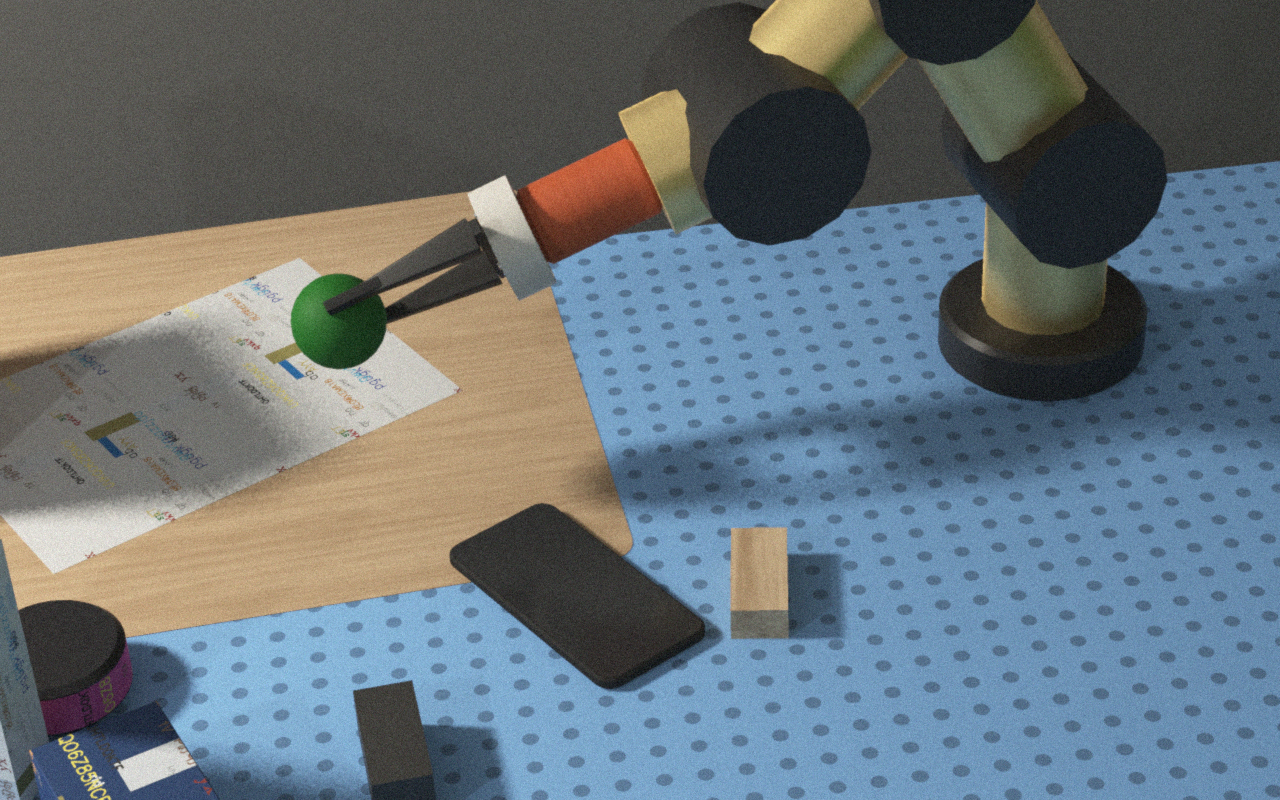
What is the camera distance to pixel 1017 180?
62.66 inches

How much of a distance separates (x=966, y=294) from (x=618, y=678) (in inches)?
16.07

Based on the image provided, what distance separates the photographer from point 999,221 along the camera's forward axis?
65.27 inches

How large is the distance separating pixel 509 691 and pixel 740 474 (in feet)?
0.781

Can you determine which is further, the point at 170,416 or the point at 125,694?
the point at 170,416

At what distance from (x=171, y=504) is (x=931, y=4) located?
1.841 ft

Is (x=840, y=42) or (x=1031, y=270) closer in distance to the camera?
(x=840, y=42)

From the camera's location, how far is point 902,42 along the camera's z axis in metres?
1.500

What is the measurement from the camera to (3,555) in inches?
53.27

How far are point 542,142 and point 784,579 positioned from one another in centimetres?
79.6

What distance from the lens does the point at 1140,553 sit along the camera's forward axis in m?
1.558

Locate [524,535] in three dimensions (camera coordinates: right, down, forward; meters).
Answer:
(-0.070, 0.082, 1.581)

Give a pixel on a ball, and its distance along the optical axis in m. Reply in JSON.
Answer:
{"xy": [340, 329], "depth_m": 1.522}

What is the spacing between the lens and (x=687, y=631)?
1.504 meters

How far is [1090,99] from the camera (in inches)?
63.14

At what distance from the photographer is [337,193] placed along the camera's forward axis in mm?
2226

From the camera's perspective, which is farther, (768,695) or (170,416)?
(170,416)

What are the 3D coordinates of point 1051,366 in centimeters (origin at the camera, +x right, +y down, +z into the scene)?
(26.2, -2.1, 166.5)

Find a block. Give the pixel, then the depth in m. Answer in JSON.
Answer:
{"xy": [759, 583], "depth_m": 1.516}
